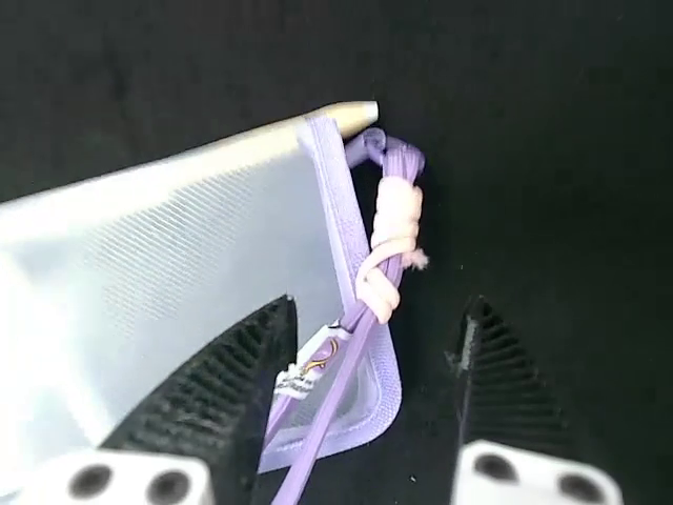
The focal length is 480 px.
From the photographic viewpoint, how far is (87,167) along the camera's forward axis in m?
0.195

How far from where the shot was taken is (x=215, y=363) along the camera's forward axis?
102 millimetres

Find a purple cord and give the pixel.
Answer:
(405, 164)

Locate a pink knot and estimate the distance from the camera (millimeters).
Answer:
(394, 210), 167 millimeters

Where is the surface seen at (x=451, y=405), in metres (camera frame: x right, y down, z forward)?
(0.048, 0.063, 0.191)

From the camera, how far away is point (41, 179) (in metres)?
0.197

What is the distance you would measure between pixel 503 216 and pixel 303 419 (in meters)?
0.109

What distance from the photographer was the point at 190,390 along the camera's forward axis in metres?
0.094

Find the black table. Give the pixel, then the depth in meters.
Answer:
(569, 157), 0.178 meters

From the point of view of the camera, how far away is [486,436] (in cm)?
8.4

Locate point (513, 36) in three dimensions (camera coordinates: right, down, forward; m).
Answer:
(0.067, -0.077, 0.175)

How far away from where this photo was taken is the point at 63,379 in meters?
0.202

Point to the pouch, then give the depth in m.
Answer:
(157, 242), 0.193 m

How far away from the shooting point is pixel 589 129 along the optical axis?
0.577 feet

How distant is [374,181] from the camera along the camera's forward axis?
0.185m

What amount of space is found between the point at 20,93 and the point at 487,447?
0.213 m

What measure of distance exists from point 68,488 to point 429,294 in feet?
0.460

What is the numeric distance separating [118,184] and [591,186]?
7.16 inches
